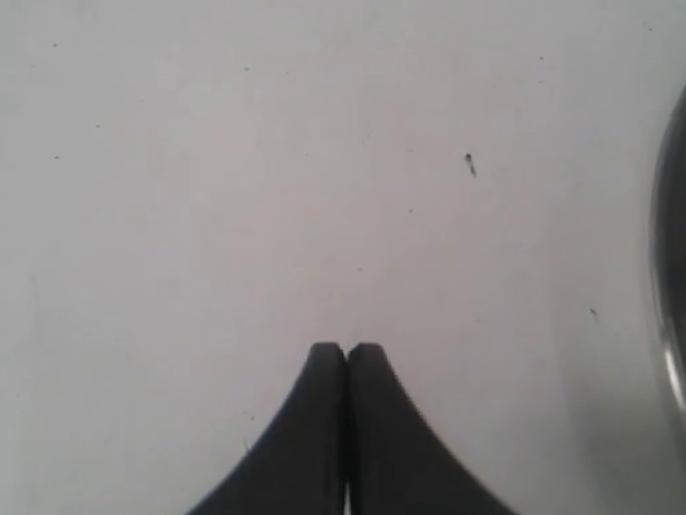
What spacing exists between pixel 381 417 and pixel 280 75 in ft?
0.444

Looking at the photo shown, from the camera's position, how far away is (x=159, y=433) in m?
0.159

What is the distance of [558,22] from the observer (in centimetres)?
22.4

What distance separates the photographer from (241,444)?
0.161m

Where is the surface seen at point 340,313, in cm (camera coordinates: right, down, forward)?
(-0.1, 1.5, 17.5)

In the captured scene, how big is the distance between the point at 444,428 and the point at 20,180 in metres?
0.128

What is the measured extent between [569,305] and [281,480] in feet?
0.434

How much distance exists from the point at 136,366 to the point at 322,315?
0.047 metres

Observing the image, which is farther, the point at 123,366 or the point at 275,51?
the point at 275,51

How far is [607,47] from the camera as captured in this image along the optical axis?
22.5 centimetres

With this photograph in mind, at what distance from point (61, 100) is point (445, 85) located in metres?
0.115

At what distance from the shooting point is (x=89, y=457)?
155 mm

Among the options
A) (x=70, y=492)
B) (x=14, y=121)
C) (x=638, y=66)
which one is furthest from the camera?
(x=638, y=66)

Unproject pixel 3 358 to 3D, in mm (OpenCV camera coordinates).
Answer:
(-81, 24, 160)

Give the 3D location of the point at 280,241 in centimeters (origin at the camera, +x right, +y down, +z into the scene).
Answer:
(-1.7, -0.4, 18.1)

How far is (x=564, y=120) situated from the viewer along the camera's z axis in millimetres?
210

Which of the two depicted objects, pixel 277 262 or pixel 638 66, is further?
pixel 638 66

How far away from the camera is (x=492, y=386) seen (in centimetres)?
17.5

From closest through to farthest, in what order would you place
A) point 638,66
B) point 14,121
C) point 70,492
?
point 70,492, point 14,121, point 638,66

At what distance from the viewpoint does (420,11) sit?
21.7 centimetres

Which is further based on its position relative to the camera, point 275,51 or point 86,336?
point 275,51

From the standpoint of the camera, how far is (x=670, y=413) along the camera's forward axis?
0.182 metres

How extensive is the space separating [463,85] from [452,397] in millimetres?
98
